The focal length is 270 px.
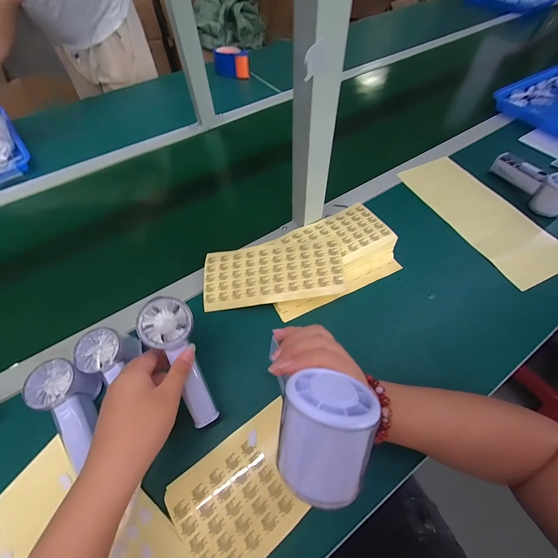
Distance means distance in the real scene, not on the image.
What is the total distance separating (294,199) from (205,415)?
13.56 inches

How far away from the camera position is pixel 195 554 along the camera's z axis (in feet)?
0.873

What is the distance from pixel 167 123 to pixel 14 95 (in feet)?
3.472

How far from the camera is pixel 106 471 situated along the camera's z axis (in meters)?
0.216

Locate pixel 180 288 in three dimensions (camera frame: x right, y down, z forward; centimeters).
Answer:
(-15.7, 1.5, 42.4)

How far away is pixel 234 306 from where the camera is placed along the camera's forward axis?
40.9 cm

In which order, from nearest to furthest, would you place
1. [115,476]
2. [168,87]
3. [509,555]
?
[115,476] → [509,555] → [168,87]

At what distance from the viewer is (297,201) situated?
1.469ft

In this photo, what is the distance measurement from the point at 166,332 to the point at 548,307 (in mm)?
603

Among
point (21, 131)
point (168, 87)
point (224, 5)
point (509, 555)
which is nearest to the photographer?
point (509, 555)

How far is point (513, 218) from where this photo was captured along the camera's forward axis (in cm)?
52.0

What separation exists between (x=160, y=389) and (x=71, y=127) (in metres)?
1.134

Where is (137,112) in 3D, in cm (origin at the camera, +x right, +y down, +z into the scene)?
(-54.4, -63.9, 103.2)

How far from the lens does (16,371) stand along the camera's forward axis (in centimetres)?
38.4

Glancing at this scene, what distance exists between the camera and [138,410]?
9.73 inches

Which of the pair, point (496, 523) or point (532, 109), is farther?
point (532, 109)

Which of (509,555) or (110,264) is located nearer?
(509,555)

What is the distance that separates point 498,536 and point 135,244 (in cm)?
130.3

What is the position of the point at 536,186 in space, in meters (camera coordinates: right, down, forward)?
(0.467, -0.168, 0.486)

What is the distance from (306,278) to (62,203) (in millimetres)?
989

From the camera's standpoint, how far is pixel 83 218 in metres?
0.984

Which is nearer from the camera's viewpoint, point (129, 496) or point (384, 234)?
point (129, 496)

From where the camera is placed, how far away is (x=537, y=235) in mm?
489
